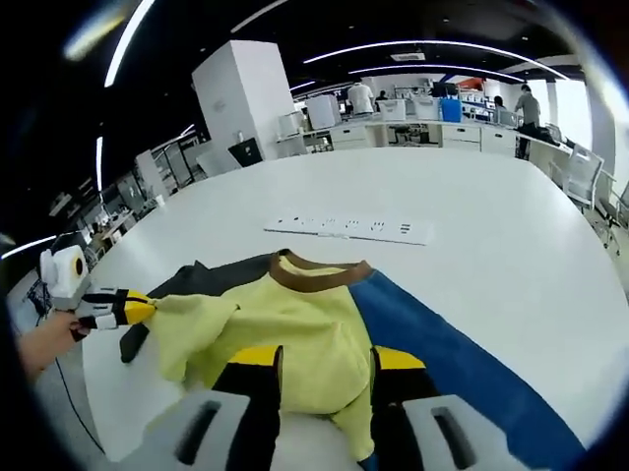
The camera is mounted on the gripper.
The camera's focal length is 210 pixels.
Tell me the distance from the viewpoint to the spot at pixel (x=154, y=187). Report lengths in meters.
~4.314 m
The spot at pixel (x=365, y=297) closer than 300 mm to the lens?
yep
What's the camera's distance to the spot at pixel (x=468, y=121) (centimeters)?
~147.8 cm
